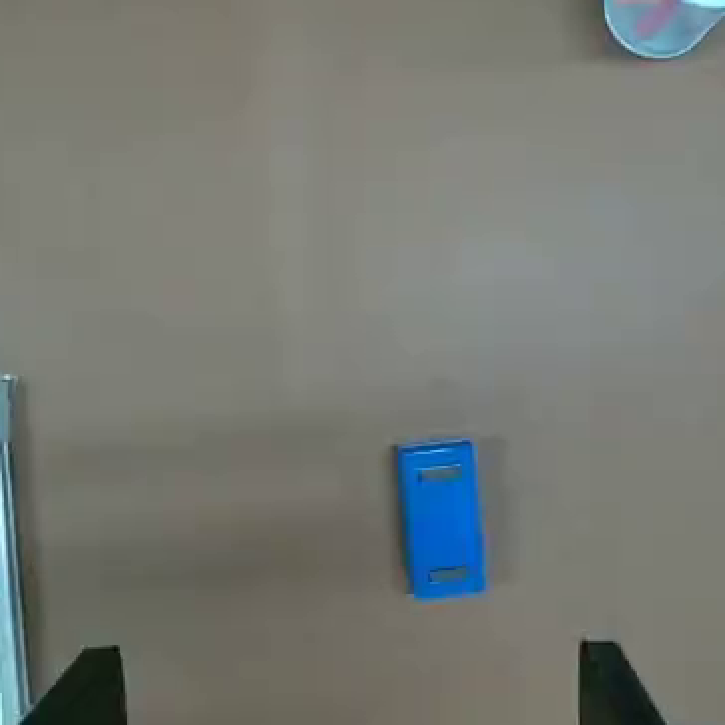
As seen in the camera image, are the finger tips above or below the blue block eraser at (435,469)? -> below
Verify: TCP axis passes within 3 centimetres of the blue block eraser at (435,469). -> no
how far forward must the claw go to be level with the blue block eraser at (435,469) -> ~38.0 centimetres
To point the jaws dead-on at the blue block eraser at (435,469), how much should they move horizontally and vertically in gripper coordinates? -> right 3.1 centimetres, down 5.3 centimetres
